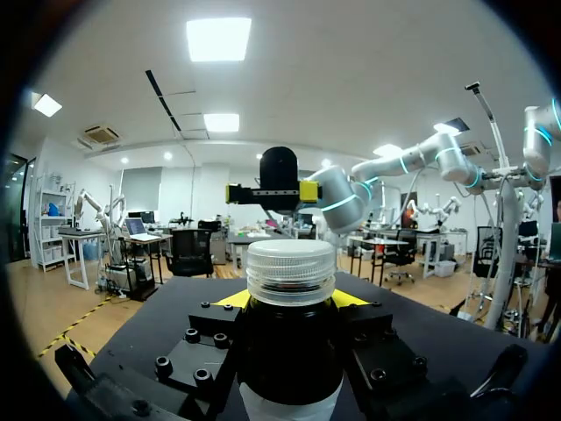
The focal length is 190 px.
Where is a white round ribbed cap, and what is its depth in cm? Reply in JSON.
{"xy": [291, 272], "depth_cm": 7.5}
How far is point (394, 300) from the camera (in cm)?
40.3
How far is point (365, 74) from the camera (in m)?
1.38
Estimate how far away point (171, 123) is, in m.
2.12
